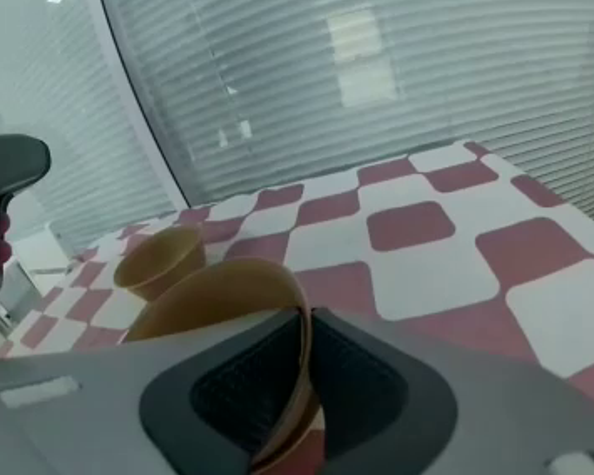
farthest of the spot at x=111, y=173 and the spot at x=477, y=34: The spot at x=111, y=173.
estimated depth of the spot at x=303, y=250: 26.9 centimetres.
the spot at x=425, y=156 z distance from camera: 34.1 centimetres.
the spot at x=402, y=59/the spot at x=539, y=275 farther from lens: The spot at x=402, y=59.
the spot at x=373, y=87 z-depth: 33.9 centimetres.
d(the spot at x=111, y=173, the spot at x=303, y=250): 50.1 centimetres.
